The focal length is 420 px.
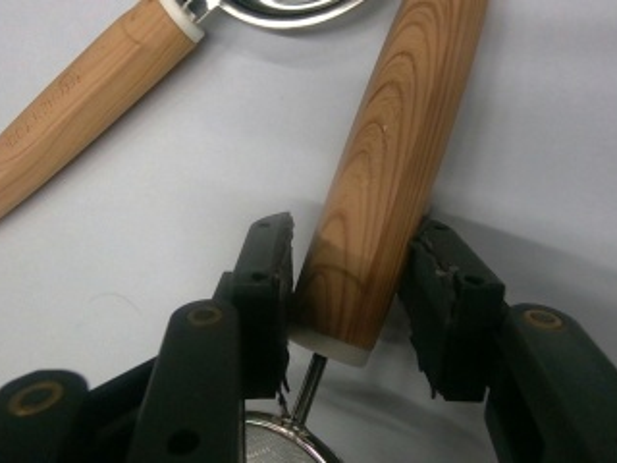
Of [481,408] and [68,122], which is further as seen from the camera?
[68,122]

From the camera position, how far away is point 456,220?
115mm

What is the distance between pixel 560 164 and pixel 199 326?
0.096 metres

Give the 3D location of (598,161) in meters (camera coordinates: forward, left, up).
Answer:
(0.103, -0.072, 0.017)

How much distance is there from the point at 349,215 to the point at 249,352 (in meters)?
0.034

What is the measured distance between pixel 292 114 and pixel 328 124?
12 mm

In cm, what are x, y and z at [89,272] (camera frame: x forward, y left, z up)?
(14.4, 7.6, -1.4)

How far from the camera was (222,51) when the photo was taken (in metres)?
0.138

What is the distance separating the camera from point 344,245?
8.8 cm

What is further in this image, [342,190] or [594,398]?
[342,190]

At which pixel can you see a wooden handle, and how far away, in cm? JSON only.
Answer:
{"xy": [390, 164], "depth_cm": 8.7}

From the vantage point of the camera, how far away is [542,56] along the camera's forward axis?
0.359 feet

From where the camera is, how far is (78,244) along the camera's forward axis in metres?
0.146

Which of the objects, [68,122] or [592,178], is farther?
[68,122]

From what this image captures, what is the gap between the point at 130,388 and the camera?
66mm

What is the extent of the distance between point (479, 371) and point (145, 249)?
0.108 m

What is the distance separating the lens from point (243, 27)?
136 mm

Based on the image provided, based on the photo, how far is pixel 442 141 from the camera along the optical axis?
0.292 ft
